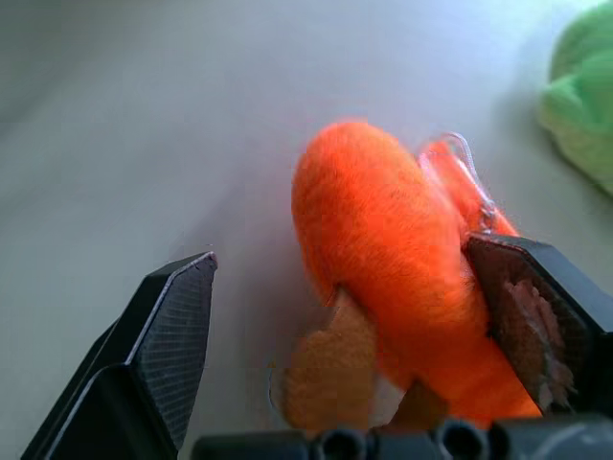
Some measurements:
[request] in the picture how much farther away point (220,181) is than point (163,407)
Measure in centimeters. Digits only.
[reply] 7.0
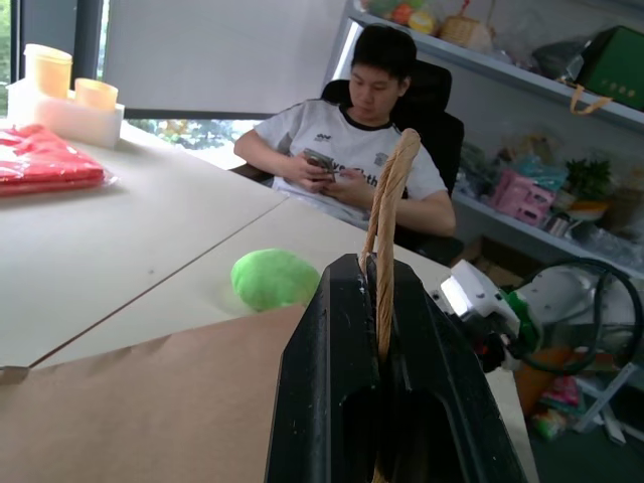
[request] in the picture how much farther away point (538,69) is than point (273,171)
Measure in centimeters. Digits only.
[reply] 24.7
